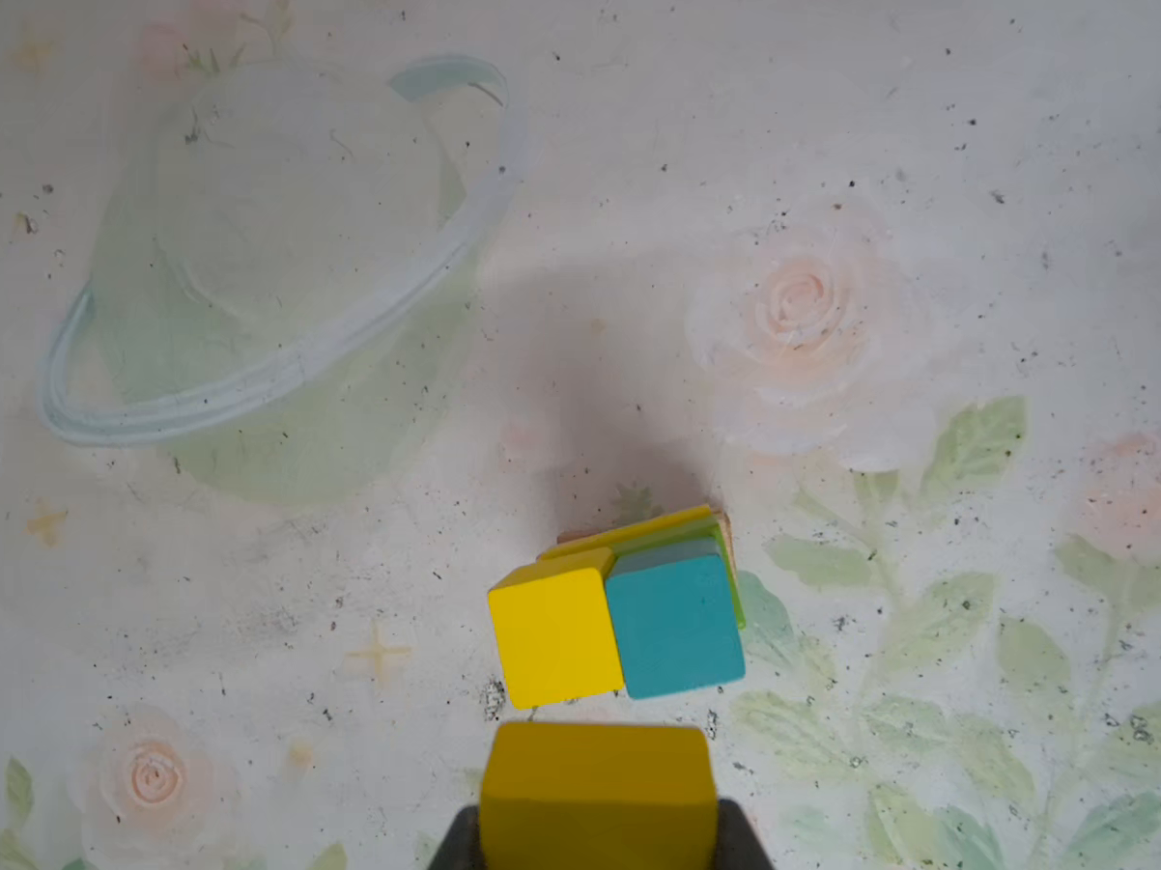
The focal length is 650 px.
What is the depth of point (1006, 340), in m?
0.270
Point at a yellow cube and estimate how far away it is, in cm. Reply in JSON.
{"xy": [599, 799], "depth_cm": 8.1}
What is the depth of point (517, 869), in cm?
8.2
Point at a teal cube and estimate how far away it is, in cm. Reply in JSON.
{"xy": [669, 586], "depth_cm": 15.9}
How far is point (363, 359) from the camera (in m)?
0.306
